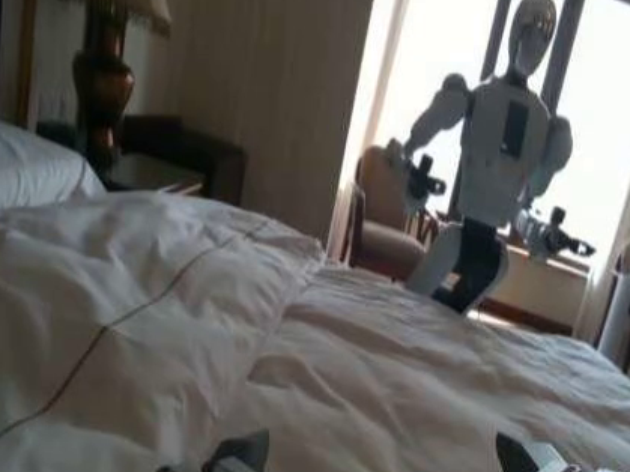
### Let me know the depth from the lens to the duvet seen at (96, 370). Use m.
~0.601 m.

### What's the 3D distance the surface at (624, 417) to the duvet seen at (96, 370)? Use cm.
~114.4 cm.

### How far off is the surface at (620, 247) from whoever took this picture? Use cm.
~418.1 cm.

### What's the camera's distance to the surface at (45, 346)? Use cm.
~62.2 cm.

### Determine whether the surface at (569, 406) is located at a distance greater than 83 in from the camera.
No.

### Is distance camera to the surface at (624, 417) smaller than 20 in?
No.

